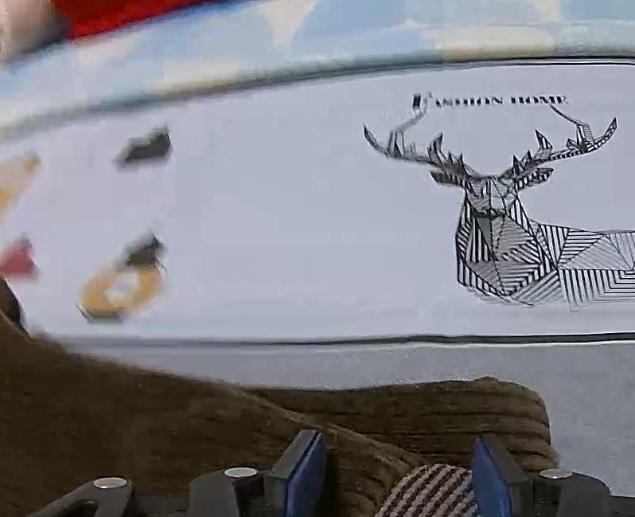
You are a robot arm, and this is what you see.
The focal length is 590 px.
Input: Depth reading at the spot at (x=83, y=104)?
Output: Looks like 0.651 m.
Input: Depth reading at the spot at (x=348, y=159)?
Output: Looks like 0.429 m.
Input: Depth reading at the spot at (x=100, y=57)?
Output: Looks like 0.795 m.
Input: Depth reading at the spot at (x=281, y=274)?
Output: Looks like 0.348 m.
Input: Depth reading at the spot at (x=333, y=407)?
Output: Looks like 0.185 m.
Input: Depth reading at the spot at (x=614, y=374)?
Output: Looks like 0.243 m.
